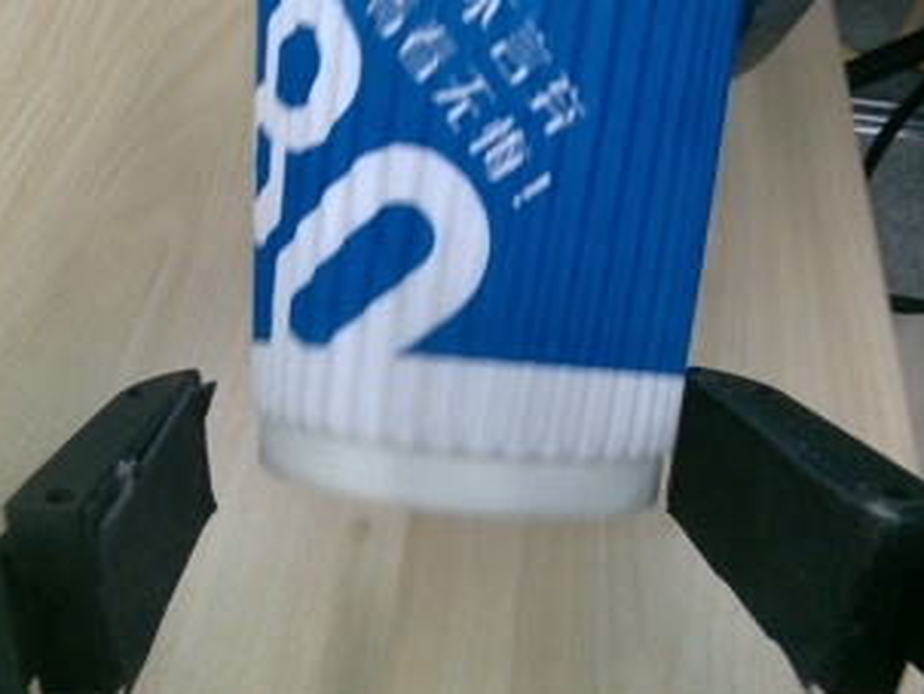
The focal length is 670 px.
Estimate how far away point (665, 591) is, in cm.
16.8
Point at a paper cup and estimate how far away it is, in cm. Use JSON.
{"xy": [491, 129], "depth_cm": 6.4}
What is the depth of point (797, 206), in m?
0.23
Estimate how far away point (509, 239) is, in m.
0.07
